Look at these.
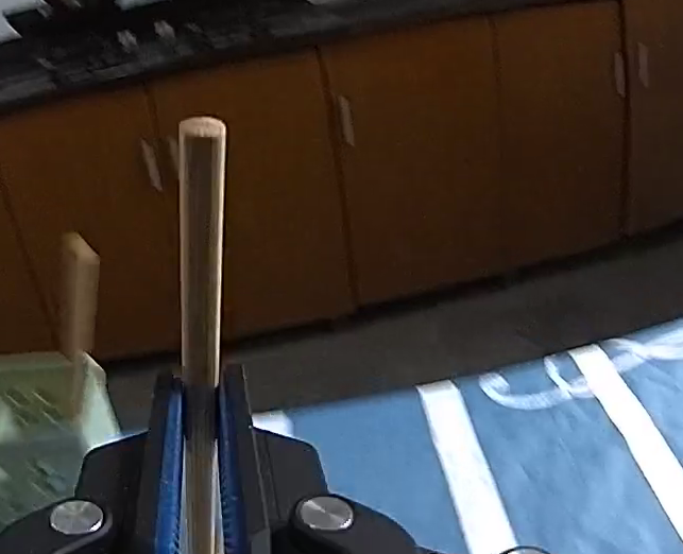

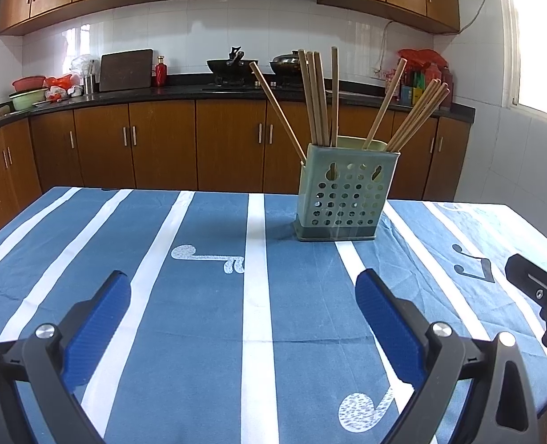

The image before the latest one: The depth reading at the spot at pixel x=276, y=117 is 4.5 ft.
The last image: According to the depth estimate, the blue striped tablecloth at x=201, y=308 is 0.9 ft from the camera.
